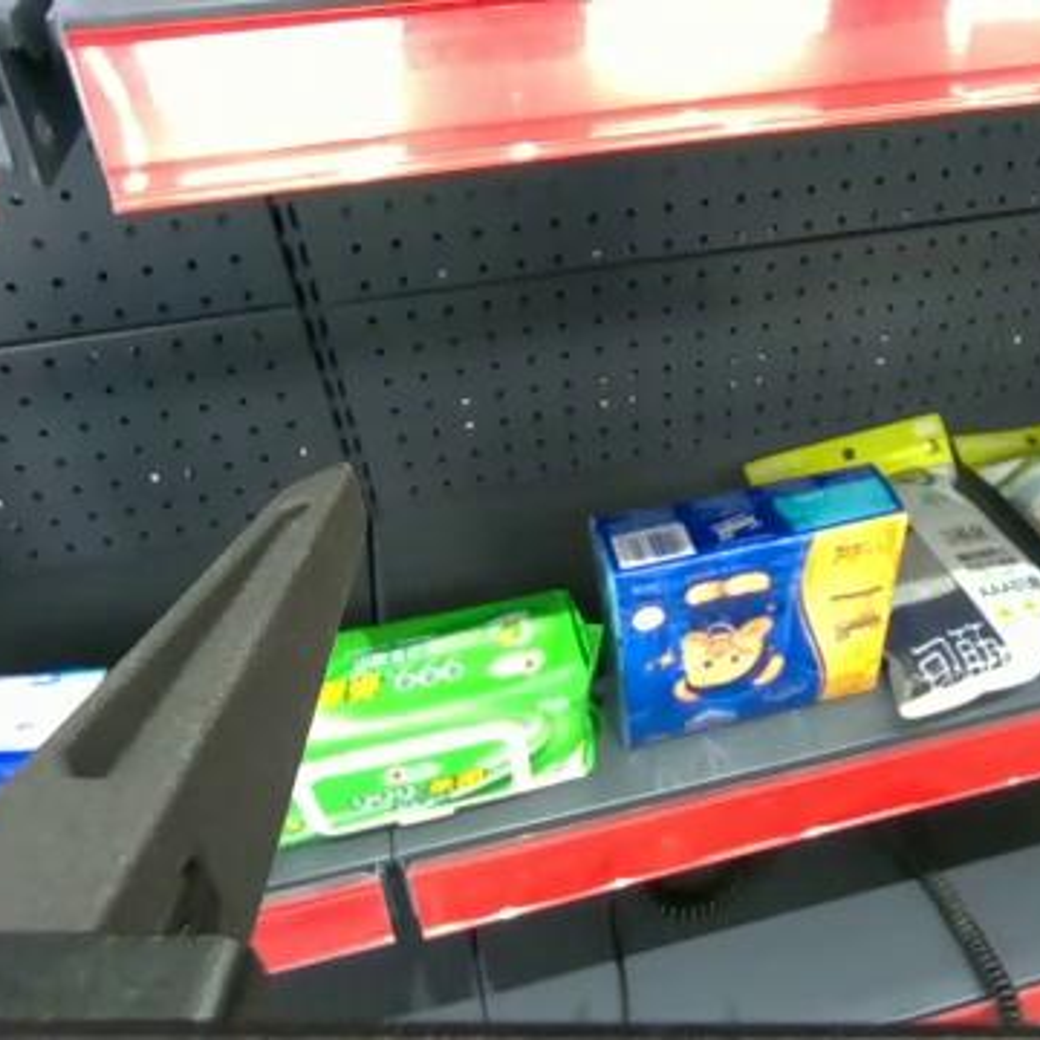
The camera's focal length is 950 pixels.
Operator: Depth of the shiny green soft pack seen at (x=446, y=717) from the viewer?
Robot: It's roughly 45.9 cm from the lens.
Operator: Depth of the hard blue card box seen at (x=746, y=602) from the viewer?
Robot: It's roughly 49.2 cm from the lens.
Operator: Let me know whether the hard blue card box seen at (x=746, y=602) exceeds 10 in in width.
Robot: Nope
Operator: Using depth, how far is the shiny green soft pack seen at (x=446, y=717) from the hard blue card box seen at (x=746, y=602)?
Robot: I'd say 16.2 cm.
